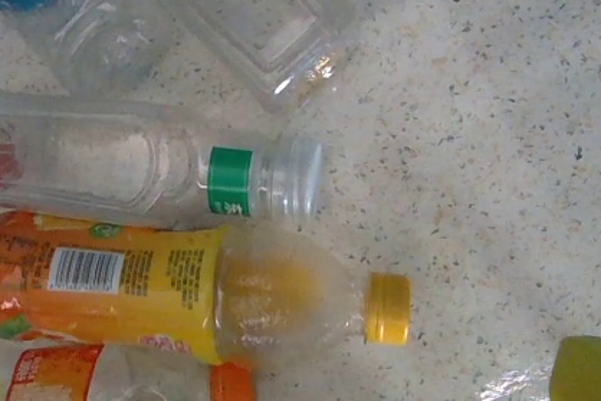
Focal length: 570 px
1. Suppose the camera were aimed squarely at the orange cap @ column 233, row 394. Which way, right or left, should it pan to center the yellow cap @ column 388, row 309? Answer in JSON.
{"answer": "right"}
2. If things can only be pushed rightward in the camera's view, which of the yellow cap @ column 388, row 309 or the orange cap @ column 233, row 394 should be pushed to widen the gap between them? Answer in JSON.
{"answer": "the yellow cap"}
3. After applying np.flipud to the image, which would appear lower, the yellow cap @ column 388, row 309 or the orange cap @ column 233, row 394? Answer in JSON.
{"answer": "the yellow cap"}
